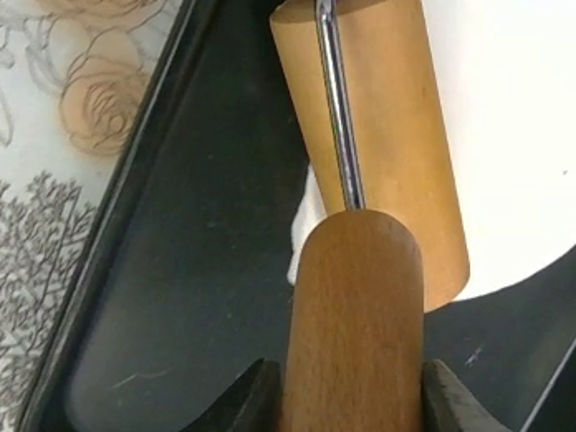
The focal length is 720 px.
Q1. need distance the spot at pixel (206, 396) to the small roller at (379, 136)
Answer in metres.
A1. 0.116 metres

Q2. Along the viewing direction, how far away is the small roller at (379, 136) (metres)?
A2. 0.192 metres

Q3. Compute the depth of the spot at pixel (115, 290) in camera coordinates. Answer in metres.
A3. 0.222 metres

